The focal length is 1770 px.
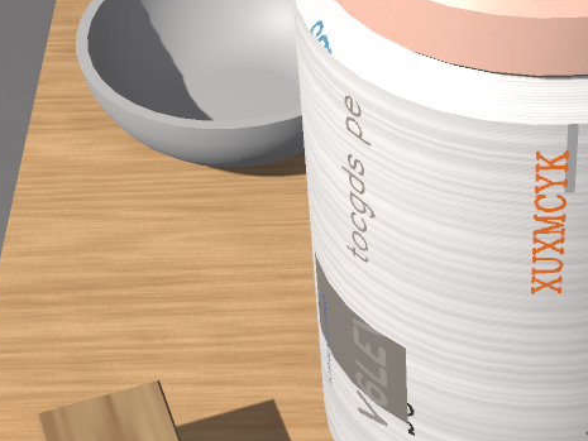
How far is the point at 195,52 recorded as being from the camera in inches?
18.88

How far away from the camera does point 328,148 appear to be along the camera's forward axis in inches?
12.26

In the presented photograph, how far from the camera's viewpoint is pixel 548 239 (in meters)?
0.294

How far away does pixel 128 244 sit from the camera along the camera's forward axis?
0.434 meters

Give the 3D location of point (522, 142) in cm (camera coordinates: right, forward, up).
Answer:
(3.6, 28.0, 1.2)

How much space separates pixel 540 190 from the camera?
0.286m

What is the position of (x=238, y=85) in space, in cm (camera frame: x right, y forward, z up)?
(-1.5, 47.1, 3.6)

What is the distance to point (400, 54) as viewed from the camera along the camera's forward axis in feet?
0.936

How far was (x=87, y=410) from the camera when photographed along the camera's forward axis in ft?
1.182

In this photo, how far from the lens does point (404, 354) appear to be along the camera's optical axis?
0.326m

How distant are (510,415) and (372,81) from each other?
0.243 ft

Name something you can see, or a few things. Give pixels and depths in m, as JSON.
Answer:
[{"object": "bowl", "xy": [200, 53], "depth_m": 0.480}]
